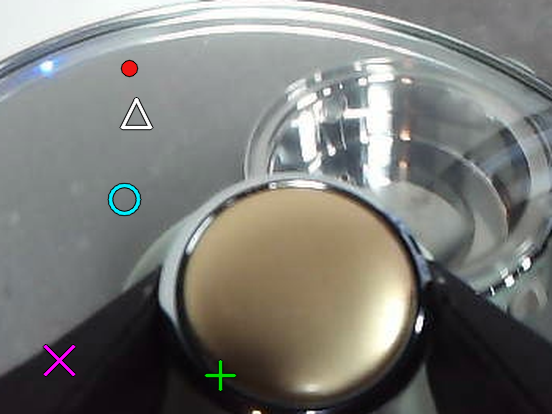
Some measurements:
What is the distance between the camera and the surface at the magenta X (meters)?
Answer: Approximately 0.10 meters
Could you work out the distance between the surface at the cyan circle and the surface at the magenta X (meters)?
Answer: Approximately 0.11 meters
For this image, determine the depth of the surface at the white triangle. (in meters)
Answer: Approximately 0.21 meters
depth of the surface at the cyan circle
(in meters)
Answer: Approximately 0.21 meters
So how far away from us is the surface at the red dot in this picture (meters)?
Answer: Approximately 0.21 meters
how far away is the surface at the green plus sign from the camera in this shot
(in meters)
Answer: Approximately 0.10 meters
